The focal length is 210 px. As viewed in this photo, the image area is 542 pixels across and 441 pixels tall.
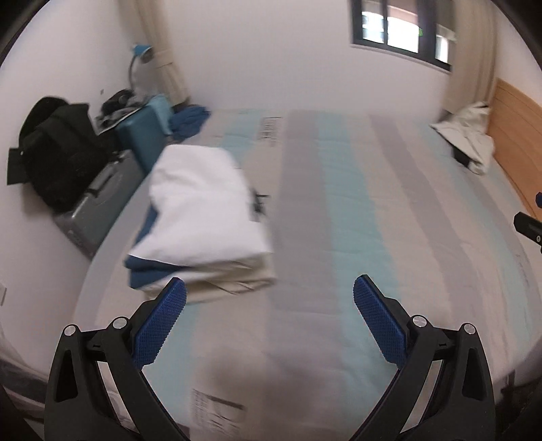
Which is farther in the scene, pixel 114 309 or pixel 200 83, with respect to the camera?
pixel 200 83

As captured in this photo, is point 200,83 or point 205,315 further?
point 200,83

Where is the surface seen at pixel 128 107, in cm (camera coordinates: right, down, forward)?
(-70.5, -58.5, 72.7)

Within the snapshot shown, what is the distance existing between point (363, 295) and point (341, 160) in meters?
0.694

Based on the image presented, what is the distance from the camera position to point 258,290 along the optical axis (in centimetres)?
41.3

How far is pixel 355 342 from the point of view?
320 mm

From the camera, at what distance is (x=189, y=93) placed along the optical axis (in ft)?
3.312

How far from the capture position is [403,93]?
796mm

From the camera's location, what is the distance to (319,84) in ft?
2.926

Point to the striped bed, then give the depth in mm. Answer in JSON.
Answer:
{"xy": [339, 203], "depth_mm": 561}

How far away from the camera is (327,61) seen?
0.787 meters

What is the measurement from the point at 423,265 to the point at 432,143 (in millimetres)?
759

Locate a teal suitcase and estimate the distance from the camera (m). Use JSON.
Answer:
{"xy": [145, 136], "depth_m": 0.811}

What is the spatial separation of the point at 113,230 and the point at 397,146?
1171 millimetres

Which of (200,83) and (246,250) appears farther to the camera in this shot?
(200,83)

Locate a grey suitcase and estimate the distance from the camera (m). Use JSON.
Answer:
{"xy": [98, 207], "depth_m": 0.586}

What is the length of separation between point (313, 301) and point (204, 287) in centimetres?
22.4

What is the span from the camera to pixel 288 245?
482 millimetres

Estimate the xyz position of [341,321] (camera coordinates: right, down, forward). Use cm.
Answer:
(13.4, 18.1, 35.2)

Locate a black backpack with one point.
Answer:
[50, 149]

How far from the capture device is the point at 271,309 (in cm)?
38.4
